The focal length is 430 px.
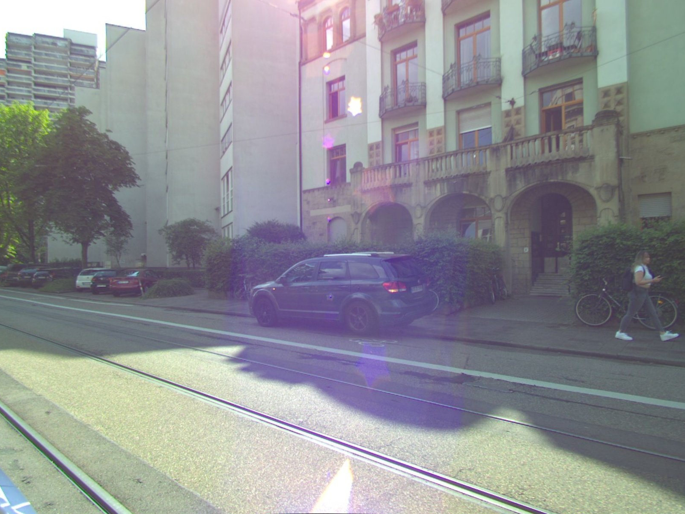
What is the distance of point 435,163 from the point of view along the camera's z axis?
17716 millimetres

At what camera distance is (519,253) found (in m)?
15.7

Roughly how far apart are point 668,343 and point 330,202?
16.4m

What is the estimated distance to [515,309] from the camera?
12120 mm

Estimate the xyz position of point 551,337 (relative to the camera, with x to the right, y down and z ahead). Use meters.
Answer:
(3.99, 1.50, 8.37)

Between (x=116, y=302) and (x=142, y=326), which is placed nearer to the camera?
(x=142, y=326)

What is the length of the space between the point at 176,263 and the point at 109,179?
7687mm

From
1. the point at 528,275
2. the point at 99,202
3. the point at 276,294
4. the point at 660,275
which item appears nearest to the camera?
the point at 660,275

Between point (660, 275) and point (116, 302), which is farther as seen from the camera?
point (116, 302)

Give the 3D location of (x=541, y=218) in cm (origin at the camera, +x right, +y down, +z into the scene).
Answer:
(768, -146, 1682)

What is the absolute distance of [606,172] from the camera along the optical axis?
1270 centimetres

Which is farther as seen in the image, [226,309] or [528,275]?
[528,275]

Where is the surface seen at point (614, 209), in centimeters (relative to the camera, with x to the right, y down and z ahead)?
(783, -134, 1264)

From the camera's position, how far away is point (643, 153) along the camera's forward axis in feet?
45.5

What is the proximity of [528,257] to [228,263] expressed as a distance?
38.5 feet

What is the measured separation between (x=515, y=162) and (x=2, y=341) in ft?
48.3

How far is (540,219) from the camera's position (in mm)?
16739

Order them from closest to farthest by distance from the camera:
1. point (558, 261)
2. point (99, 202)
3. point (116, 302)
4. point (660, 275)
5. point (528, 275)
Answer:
1. point (660, 275)
2. point (528, 275)
3. point (558, 261)
4. point (116, 302)
5. point (99, 202)

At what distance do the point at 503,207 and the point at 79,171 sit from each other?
86.3ft

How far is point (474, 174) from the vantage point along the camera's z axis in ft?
49.8

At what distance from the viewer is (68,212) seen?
86.1 feet

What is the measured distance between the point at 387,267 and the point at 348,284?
928mm

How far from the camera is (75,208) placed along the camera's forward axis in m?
26.7
